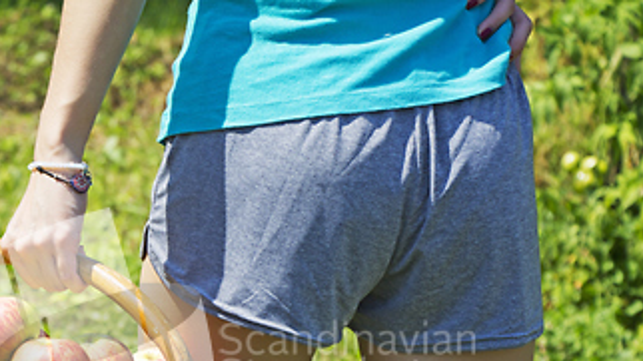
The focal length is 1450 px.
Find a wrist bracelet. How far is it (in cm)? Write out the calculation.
Pixel: (72, 180)
Edge pixels: (30, 164), (90, 182)
Size in pixels = sqrt((90 - 30)**2 + (182 - 164)**2) = 63 px
Real size ~ 4.9 cm
Distance = focal length * real size / size in pixels = 1450 * 4.9 / 63 = 112.8 cm
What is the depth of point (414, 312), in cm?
120.1
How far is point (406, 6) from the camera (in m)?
1.137
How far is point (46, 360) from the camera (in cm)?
119.0
